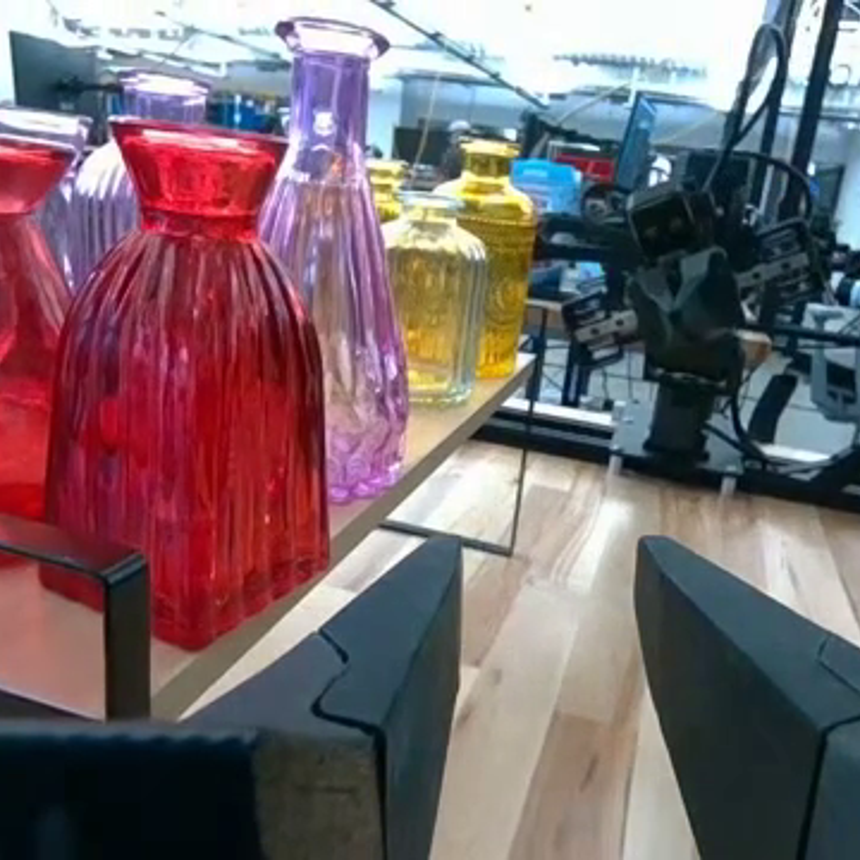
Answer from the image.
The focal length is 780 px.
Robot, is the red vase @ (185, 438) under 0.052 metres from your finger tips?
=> No.
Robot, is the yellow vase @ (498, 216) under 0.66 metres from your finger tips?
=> Yes.
